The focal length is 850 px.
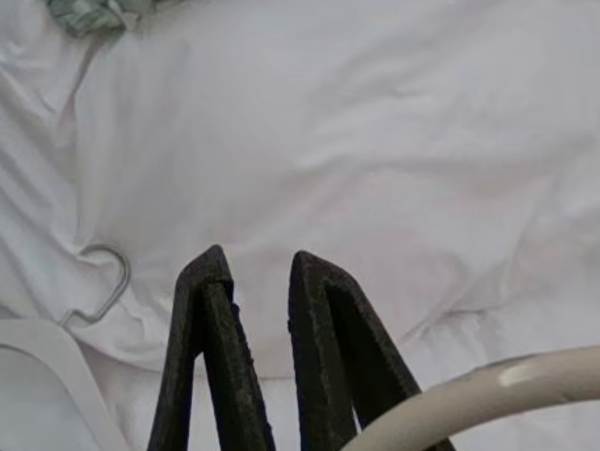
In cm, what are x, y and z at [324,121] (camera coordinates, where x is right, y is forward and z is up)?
(2.1, 81.2, 9.6)

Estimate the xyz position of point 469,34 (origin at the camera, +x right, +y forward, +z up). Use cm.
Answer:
(16.5, 88.8, 18.7)

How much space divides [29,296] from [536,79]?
0.562m

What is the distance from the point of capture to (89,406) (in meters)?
0.774

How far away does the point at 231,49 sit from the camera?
79.7 centimetres

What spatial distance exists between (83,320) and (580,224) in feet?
1.729

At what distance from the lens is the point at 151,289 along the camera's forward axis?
2.746ft

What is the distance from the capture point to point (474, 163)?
861 millimetres

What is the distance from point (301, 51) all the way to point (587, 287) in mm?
441

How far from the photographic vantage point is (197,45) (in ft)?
2.603

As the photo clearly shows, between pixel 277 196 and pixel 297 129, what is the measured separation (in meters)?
0.064

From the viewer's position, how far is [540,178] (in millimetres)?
900

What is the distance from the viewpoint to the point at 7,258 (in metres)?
0.868

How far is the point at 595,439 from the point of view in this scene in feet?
2.716

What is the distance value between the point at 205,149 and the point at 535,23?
37.6 cm

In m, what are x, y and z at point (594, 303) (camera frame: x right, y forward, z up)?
(0.326, 0.982, -0.089)

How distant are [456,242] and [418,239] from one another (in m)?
0.043

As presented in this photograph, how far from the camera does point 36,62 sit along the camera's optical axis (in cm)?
80.2
